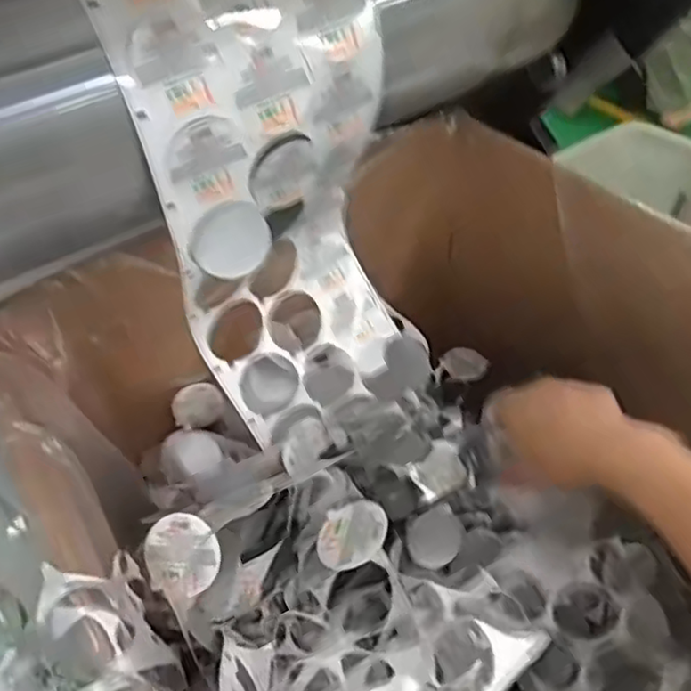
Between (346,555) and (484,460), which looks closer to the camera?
(346,555)

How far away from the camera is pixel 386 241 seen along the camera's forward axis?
78.2cm

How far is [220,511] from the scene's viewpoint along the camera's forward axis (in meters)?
0.47

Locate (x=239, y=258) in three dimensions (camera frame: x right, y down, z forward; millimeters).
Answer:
(-74, -61, 455)

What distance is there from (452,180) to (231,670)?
52.0 cm

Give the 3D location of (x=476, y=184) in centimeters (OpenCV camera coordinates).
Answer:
(13.8, -16.9, 68.5)

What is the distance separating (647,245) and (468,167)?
200 mm

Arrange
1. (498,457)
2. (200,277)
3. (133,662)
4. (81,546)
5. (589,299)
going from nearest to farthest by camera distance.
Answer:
(133,662)
(81,546)
(200,277)
(498,457)
(589,299)

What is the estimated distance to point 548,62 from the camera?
58.6 centimetres

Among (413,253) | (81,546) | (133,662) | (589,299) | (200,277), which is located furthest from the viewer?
(413,253)

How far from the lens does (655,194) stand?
1367mm

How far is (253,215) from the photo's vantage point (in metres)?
0.44

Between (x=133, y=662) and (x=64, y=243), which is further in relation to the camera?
(x=64, y=243)

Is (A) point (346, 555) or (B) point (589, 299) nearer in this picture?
(A) point (346, 555)

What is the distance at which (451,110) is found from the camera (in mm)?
701

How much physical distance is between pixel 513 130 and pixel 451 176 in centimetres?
7.8

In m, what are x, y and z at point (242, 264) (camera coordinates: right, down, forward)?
(-0.072, -0.057, 0.458)

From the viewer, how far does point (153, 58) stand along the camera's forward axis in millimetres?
353

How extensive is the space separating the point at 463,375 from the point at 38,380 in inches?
20.15

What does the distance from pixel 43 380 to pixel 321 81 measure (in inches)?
12.88

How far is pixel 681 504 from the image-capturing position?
359 mm

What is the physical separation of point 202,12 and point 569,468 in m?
0.35

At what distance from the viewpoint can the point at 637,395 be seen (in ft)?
2.03
